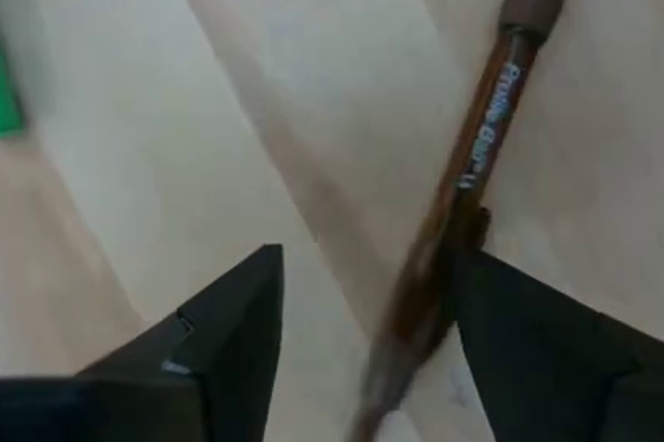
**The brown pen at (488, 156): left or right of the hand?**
Right.

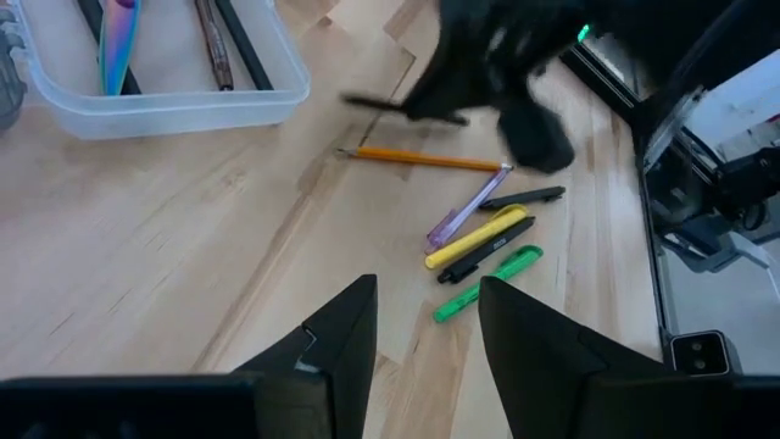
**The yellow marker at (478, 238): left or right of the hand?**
Right.

